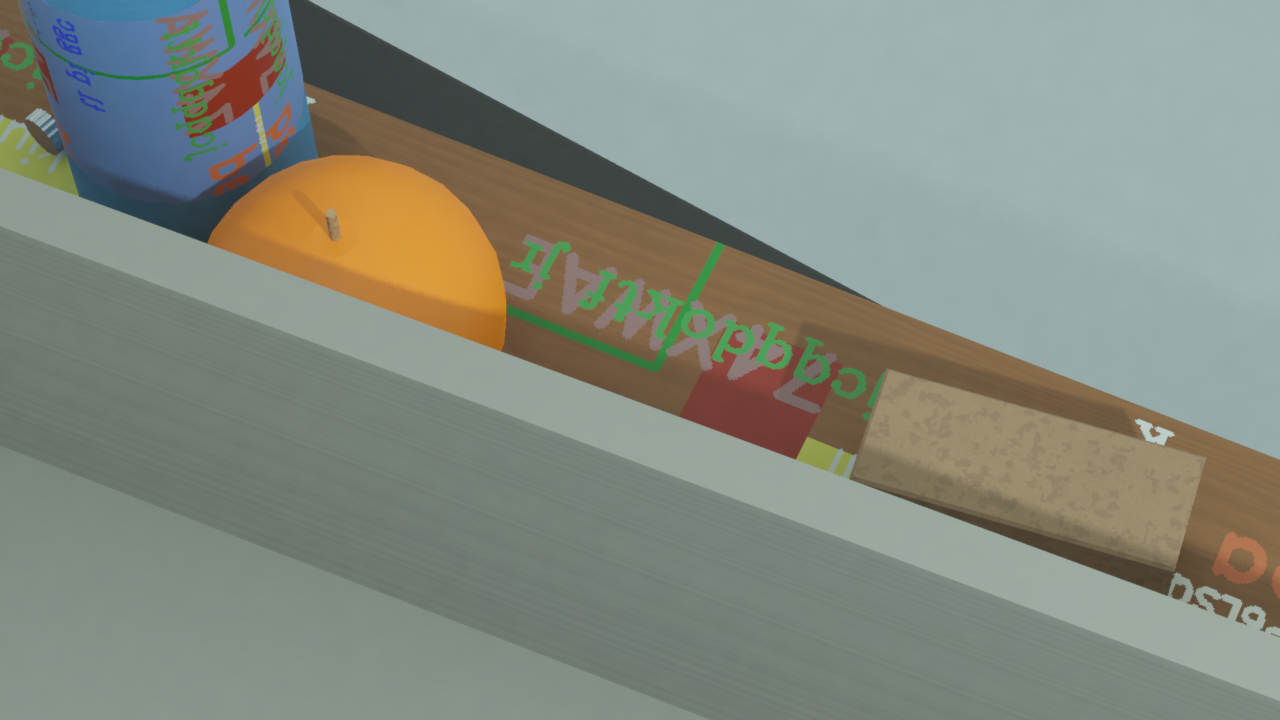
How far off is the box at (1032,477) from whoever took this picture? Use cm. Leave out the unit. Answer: 76.2
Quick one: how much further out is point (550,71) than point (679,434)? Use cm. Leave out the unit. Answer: 123.6
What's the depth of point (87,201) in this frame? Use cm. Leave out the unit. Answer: 70.9
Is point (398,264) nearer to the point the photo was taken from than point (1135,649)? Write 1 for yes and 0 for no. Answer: 0
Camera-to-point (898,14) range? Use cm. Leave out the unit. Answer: 193.0
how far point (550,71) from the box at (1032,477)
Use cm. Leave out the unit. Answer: 117.8
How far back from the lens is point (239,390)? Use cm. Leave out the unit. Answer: 72.8
